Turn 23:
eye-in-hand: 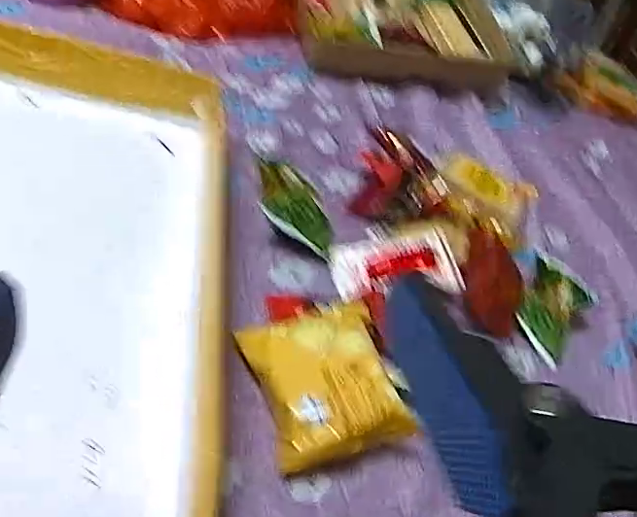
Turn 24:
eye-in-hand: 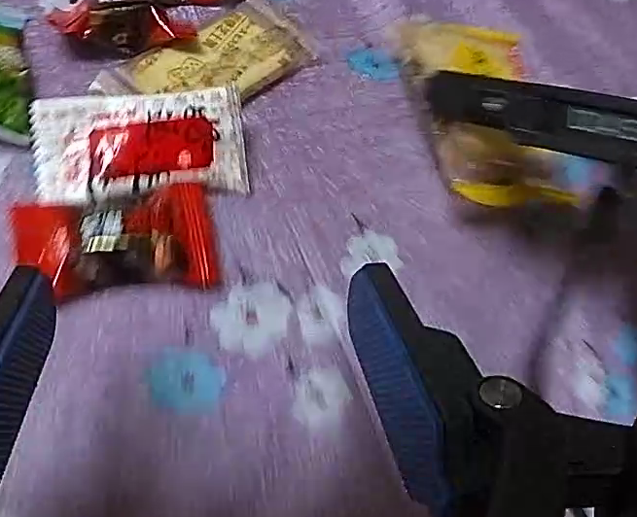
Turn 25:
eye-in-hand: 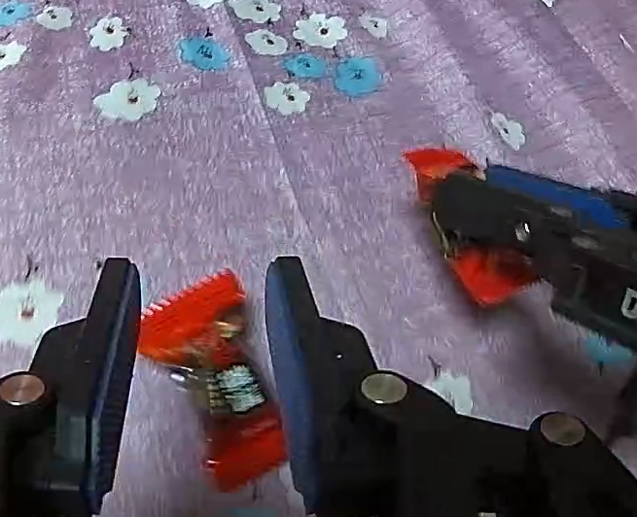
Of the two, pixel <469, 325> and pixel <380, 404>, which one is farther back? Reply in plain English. Pixel <469, 325>, I'd say.
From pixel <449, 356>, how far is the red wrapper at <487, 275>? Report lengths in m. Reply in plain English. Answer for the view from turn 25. ~0.036m
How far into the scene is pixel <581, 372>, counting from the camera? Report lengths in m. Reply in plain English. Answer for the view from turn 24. I'd say 0.225m.
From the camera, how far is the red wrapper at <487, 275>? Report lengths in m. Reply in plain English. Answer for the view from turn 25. Its depth is about 0.200m.
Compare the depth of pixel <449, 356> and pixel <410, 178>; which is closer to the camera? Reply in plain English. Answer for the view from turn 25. Pixel <449, 356>.
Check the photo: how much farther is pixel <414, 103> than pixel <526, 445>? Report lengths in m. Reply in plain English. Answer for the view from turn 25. About 0.201m further away.
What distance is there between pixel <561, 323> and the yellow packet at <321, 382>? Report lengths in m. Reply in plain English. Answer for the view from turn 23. It's about 0.183m.
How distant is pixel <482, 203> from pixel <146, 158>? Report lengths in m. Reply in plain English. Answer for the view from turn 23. Somewhere around 0.217m.
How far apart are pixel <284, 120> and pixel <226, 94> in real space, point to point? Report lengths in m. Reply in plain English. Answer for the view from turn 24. 0.037m
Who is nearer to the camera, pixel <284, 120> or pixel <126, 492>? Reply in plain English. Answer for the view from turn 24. Should be pixel <126, 492>.
